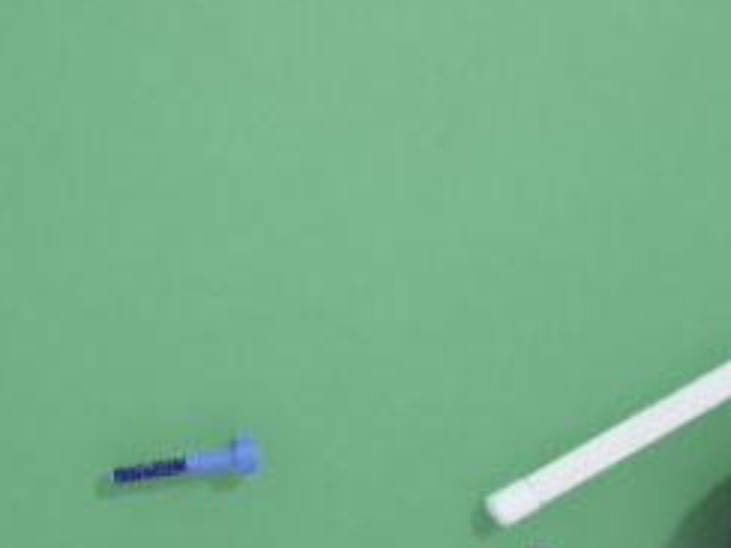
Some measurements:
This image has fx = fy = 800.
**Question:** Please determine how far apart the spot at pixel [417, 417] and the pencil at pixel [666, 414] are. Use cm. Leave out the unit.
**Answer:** 7.7

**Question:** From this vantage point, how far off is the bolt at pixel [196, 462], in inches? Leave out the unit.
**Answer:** 8.6

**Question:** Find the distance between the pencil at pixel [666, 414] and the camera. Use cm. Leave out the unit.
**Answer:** 26.4

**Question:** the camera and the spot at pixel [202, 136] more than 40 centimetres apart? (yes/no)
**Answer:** no

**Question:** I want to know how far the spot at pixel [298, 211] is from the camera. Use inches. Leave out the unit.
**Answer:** 9.1

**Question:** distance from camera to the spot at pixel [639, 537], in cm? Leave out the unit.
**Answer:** 27.7

